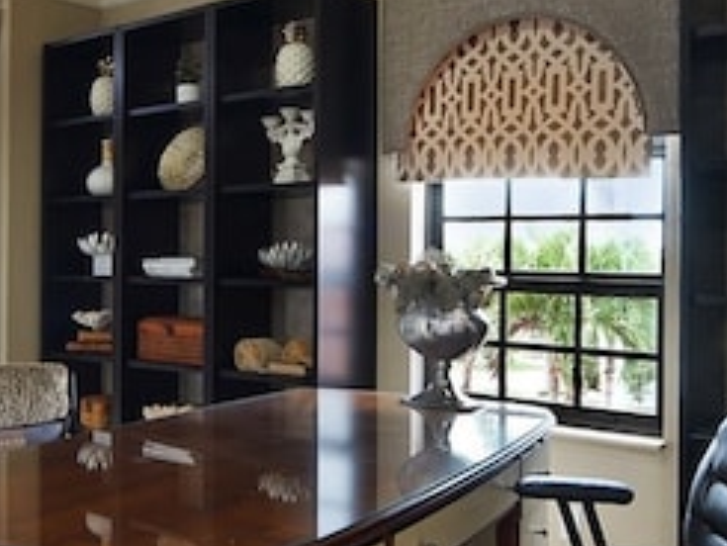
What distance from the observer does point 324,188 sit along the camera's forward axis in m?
3.53

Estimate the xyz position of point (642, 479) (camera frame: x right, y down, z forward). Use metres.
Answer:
(0.91, 0.68, 3.20)

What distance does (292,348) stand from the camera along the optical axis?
381 centimetres

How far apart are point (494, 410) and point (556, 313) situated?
89 centimetres

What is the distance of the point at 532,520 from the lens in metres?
2.58

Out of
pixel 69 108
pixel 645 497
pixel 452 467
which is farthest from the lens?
pixel 69 108

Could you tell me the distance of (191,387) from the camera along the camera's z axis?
4.21m

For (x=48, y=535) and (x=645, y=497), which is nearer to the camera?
(x=48, y=535)

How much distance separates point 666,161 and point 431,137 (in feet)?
2.82

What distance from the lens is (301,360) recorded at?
12.4 feet

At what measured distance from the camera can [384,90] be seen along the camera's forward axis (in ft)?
12.4

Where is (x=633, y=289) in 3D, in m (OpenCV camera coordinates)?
(0.92, 0.05, 3.32)

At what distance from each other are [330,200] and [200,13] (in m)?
1.05

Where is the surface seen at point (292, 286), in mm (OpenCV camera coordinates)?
(-304, 52, 3754)

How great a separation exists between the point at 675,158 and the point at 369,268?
1.25 metres

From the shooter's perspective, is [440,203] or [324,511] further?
[440,203]

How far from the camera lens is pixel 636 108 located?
317 centimetres

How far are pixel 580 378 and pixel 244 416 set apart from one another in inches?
57.1

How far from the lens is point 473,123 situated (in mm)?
3511

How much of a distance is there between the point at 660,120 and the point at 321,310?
1.37m

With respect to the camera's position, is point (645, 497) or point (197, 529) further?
point (645, 497)

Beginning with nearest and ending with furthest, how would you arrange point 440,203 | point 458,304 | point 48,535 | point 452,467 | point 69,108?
point 48,535 < point 452,467 < point 458,304 < point 440,203 < point 69,108

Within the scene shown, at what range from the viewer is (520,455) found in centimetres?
226
